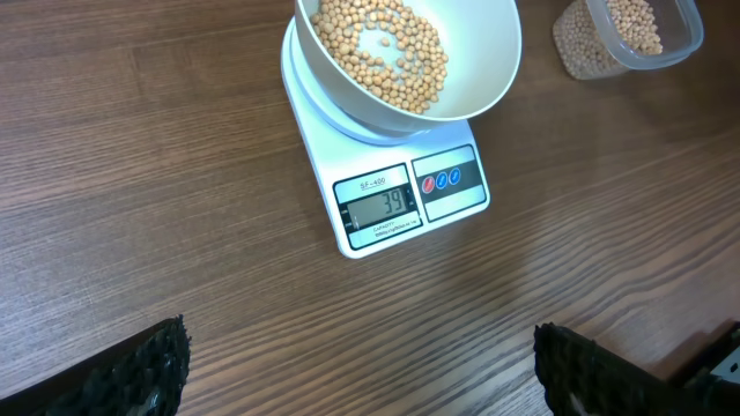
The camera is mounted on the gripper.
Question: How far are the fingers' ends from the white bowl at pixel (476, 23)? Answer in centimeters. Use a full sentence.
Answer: The white bowl at pixel (476, 23) lies roughly 29.0cm from the fingertips.

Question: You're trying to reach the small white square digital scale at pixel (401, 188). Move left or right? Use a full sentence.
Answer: Aligning the TCP with the small white square digital scale at pixel (401, 188) requires a shift to the right.

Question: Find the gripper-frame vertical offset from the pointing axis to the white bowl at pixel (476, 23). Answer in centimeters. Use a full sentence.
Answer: The up/down offset of the white bowl at pixel (476, 23) from the tool axis, in the tool frame, is 7.4cm up.

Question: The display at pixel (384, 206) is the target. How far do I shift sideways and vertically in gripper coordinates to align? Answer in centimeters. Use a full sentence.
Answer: In the tool frame, pointing the fingers straight at the display at pixel (384, 206) calls for a shift of 1.0cm to the right and 5.9cm down.

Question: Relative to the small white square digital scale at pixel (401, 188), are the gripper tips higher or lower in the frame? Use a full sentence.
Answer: The gripper tips are lower in the frame.

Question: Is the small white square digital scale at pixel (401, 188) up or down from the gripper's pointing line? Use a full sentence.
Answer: In gripper coordinates, pointing straight at the small white square digital scale at pixel (401, 188) requires the gripper to move down.

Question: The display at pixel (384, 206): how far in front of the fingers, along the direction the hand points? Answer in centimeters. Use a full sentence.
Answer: Only counting the approach direction, the display at pixel (384, 206) is forward of the fingertip plane by 20.1cm.

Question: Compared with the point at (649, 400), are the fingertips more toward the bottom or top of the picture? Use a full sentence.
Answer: The fingertips are closer to the top edge than the point at (649, 400).

